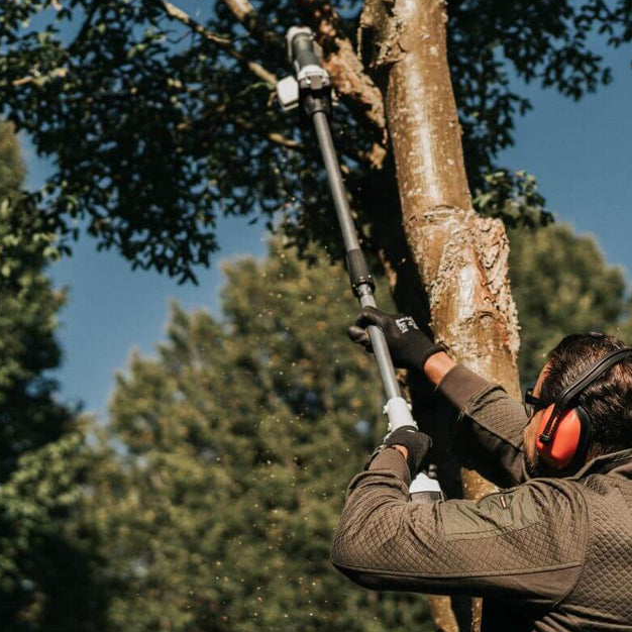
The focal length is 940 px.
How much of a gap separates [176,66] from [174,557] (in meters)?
17.9

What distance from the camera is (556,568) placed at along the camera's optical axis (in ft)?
7.07

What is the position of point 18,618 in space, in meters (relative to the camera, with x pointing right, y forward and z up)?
(-6.65, 20.91, -6.76)

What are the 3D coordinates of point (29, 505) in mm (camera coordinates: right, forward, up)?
(-6035, 19791, -3994)

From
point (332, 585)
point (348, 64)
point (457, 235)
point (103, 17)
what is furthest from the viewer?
point (332, 585)

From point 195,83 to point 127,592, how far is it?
22.4 m

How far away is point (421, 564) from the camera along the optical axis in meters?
2.24

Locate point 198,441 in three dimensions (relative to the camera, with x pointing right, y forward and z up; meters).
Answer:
(-3.22, 25.65, -3.44)

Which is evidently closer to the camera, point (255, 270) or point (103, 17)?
point (103, 17)

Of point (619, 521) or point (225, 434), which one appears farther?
point (225, 434)

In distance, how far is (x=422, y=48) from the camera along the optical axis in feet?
15.4

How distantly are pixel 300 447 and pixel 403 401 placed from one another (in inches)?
710

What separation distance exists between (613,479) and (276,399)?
21.7 m

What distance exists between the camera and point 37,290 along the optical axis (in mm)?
22495

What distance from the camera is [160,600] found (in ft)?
91.1

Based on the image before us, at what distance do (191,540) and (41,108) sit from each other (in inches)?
643

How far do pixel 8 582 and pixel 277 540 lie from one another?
5.71 metres

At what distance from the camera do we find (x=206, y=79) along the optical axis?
339 inches

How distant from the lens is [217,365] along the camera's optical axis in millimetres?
25948

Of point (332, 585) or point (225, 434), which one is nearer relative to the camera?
point (332, 585)

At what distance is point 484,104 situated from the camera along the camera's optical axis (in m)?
8.83

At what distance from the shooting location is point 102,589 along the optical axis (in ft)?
80.1

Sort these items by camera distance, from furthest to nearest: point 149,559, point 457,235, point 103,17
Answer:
point 149,559
point 103,17
point 457,235
